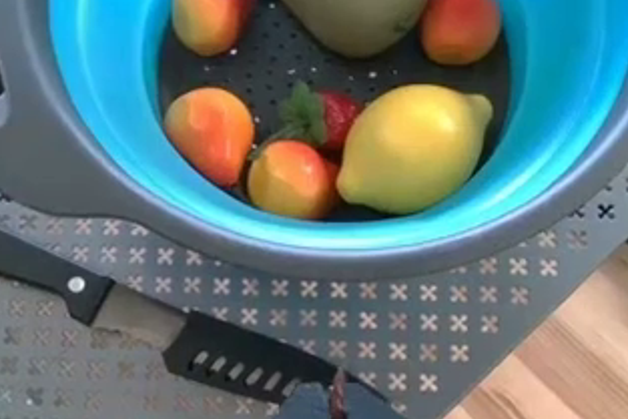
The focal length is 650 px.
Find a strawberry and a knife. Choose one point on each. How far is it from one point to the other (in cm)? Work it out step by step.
Strawberry: at (318, 113), depth ~ 23.3 cm
Knife: at (237, 361), depth ~ 23.6 cm
Difference across the image ~ 9.4 cm
Depth difference = 23.6 - 23.3 = 0.3 cm
Total distance = sqrt(difference across the image**2 + depth difference**2) = sqrt(9.4**2 + 0.3**2) = 9.4 cm
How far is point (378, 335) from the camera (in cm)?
24.0
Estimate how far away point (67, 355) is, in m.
0.243
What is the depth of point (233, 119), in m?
0.232
